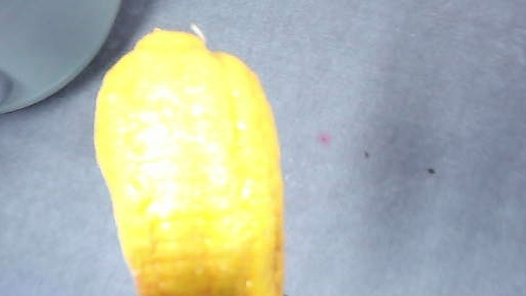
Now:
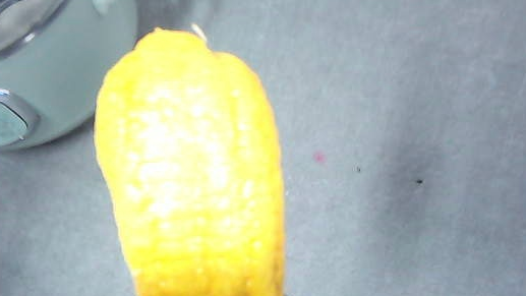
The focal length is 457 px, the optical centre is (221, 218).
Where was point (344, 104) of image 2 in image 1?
[356, 78]
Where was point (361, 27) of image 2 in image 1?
out of view
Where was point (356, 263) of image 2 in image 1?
[357, 258]
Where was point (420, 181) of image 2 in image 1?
[432, 171]
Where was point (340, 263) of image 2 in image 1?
[340, 257]
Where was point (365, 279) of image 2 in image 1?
[365, 274]
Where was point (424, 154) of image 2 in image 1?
[440, 140]
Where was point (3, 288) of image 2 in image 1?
out of view
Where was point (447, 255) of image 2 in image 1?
[454, 253]
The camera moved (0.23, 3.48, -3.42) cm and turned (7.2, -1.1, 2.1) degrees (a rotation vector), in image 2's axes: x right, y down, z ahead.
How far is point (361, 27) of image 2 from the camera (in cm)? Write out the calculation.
In image 1: out of view, so can't triangulate
Depth by eye ~ 45.5 cm
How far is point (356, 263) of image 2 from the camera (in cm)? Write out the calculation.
In image 1: (357, 258)
Lens distortion: small
Corrected for the turn = (357, 258) rotated by (-7.2, 1.1, -2.1) degrees = (372, 312)
Disparity in y = 312 - 263 = 49 px
Pixels from centre = 312 - 218 = 94 px
Depth = (focal length * move down - pixels from centre * move ahead) / disparity = (457 * 3.48 - 94 * (-3.42)) / 49 = (1590.36 - (-321.48)) / 49 = 1911.84 / 49 = 39.0 cm
